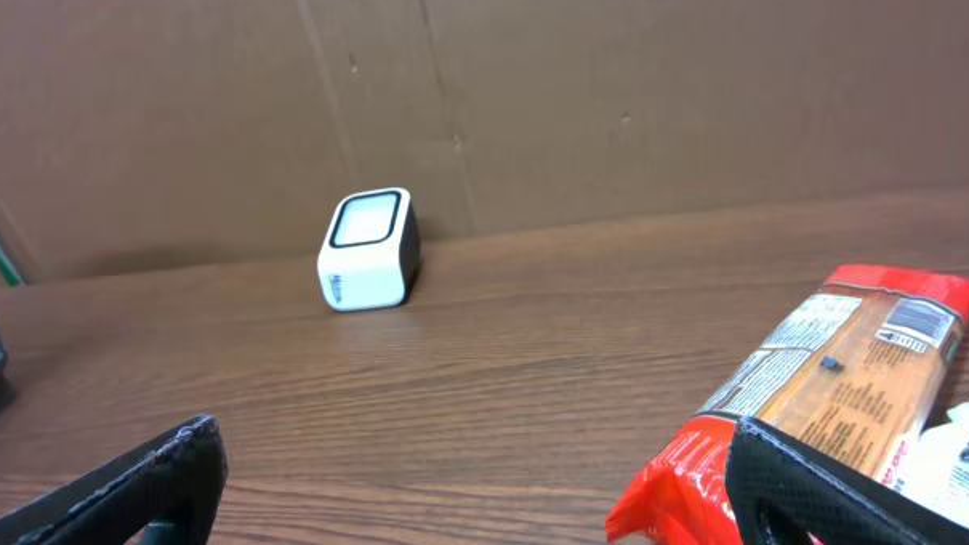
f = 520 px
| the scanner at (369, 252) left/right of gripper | left |
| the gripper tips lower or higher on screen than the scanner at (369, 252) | lower |
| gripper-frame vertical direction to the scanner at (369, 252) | down |
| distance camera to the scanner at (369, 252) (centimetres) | 52 |
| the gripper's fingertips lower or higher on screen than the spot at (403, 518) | higher |
